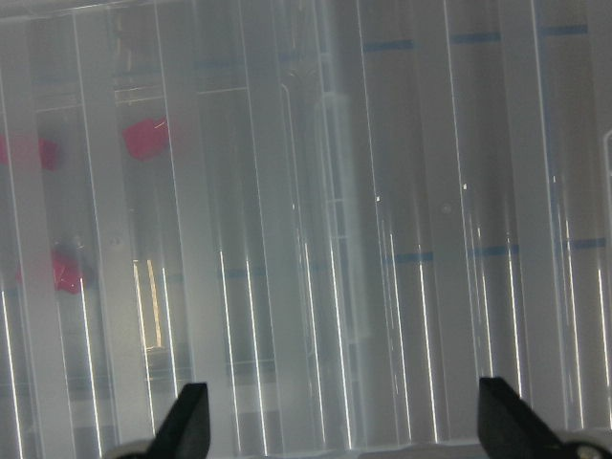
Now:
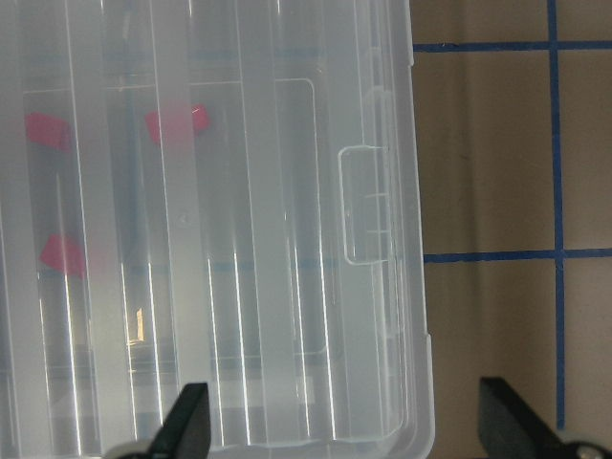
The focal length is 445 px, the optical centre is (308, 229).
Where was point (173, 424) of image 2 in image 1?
on the gripper
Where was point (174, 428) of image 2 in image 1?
on the gripper
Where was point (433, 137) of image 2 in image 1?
[408, 135]
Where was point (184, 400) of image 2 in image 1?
on the gripper
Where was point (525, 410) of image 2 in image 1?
on the gripper
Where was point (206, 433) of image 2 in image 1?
on the gripper
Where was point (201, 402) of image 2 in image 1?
on the gripper
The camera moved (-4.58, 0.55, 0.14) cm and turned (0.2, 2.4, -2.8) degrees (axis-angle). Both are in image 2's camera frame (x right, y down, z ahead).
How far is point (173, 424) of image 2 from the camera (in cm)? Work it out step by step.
Match in image 1: it moves with the camera, so can't triangulate
Depth: about 11.9 cm
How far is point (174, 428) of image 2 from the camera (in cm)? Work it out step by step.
Match in image 1: it moves with the camera, so can't triangulate
Depth: about 11.7 cm
